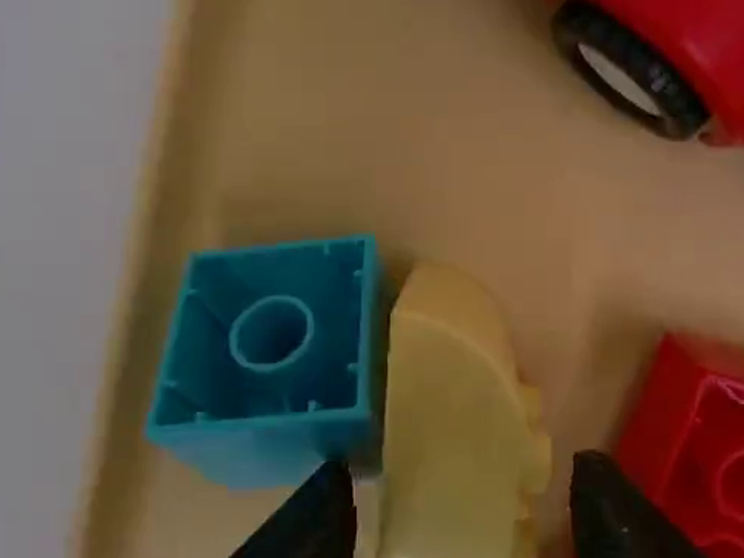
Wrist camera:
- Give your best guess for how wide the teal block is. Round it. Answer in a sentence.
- The true width of the teal block is 3 cm.
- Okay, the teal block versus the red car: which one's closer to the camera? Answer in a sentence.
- Looking at the teal block and the red car, what sits nearer the lens is the red car.
